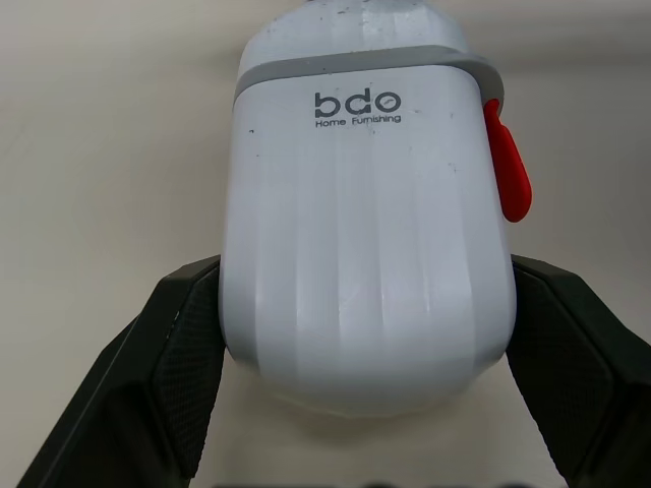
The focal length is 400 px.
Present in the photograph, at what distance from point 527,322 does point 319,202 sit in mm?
47

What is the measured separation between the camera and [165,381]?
60 mm

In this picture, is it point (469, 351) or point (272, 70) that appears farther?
point (272, 70)

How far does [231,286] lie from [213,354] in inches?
0.59

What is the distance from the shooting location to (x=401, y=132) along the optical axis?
0.086m

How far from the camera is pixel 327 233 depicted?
0.256 feet

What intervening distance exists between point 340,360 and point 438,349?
0.017m

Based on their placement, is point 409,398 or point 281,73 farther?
point 281,73

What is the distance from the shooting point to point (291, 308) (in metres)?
0.073

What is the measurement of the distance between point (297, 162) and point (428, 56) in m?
0.042

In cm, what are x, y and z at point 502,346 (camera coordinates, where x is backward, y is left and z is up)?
(-7.5, -3.3, -1.9)

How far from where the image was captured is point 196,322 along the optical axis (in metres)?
0.072

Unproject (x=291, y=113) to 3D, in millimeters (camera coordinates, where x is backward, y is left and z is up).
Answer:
(-93, 8, 30)

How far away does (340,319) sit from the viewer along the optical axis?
0.234ft

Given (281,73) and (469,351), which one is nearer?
(469,351)

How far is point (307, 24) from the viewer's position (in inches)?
4.10

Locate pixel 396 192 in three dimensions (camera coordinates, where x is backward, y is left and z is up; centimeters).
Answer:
(-8.1, -1.4, 1.0)

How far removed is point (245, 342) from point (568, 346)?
56 millimetres

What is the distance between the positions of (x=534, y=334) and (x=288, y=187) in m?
0.056

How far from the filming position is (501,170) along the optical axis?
10.0 centimetres

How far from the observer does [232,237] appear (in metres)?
0.083
